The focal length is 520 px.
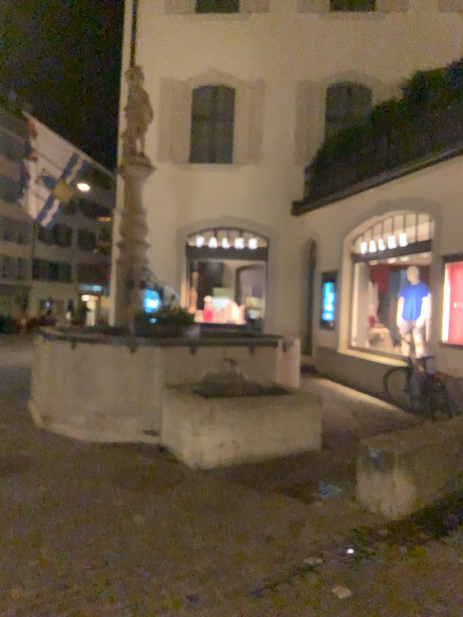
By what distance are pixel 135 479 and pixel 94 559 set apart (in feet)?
3.97

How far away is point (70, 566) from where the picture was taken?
9.94 ft

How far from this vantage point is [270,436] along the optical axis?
4.99 meters

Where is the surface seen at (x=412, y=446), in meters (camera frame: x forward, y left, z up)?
(3.94, -1.37, -1.09)

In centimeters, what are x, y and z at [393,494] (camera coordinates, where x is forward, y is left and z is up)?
(376, -117, -139)

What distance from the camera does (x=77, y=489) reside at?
13.5ft

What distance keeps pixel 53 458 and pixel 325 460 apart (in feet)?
8.17

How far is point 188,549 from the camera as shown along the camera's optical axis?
3.24 m

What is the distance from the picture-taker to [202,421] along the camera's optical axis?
4797 mm

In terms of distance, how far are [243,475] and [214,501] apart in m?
0.60

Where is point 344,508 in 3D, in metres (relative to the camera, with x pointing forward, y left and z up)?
(3.89, -0.85, -1.54)

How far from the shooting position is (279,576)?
9.70 feet

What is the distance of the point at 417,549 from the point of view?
330 cm

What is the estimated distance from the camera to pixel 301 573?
2984 millimetres

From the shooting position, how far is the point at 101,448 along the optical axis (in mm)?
4926
